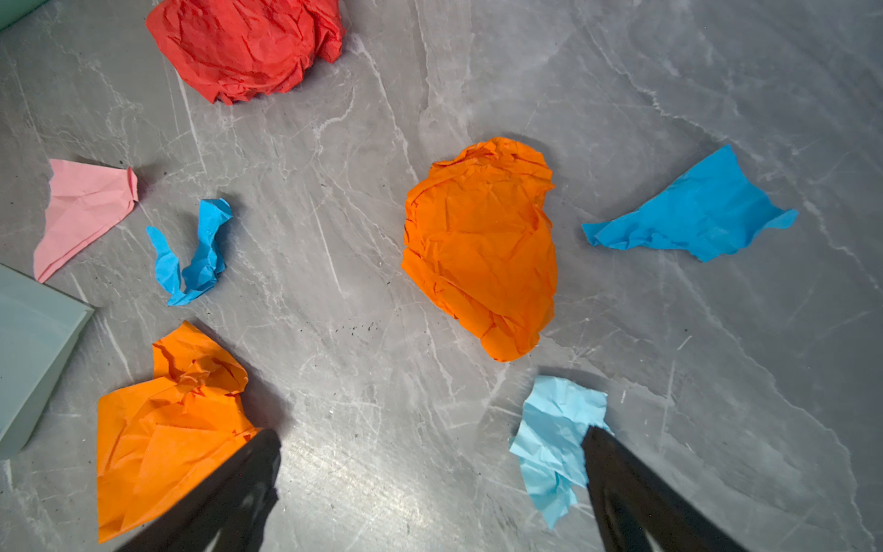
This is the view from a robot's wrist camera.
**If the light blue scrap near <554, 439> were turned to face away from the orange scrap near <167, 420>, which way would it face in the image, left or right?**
Right

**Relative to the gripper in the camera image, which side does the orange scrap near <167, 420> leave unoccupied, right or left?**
Right

